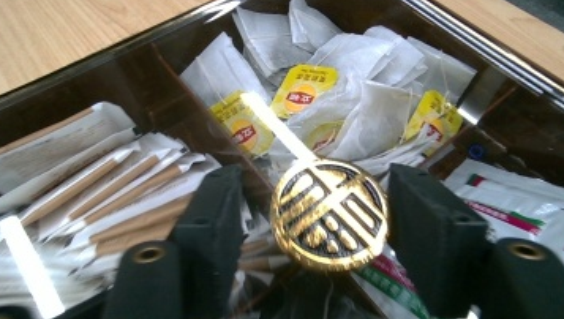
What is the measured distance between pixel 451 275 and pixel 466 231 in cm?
1.1

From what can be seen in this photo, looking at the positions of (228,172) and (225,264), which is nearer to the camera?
(225,264)

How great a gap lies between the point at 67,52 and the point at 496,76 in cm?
26.9

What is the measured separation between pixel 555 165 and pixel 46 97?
0.236 metres

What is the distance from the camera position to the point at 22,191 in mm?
142

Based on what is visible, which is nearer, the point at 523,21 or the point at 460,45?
the point at 460,45

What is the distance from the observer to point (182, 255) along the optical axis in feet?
0.225

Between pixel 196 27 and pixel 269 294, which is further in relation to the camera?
pixel 196 27

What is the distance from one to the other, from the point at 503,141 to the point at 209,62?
6.19 inches

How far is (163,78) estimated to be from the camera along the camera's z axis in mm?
179

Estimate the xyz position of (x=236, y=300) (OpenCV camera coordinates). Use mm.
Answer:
(-15, 45, 109)

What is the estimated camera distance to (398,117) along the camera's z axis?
0.159 meters

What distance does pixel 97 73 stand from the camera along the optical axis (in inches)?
6.24

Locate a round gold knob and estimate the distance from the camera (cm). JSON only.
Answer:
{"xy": [327, 215], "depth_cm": 8.5}

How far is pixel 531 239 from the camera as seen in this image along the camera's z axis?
128 millimetres

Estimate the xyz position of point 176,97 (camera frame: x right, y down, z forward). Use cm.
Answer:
(-5.7, -3.4, 18.6)

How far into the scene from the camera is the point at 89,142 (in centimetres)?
15.7

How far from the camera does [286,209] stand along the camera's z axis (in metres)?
0.085
